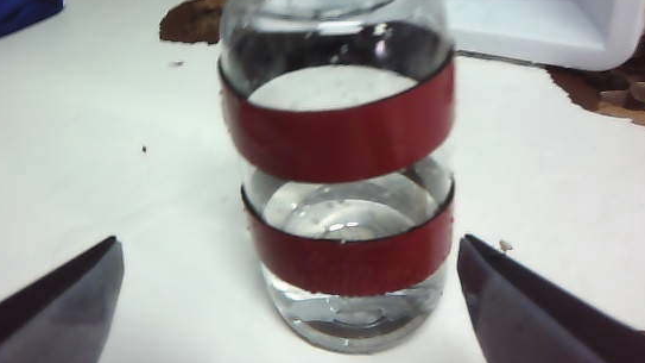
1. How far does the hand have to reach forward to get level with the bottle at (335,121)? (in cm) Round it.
~4 centimeters
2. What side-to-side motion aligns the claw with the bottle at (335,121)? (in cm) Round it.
right: 2 centimeters
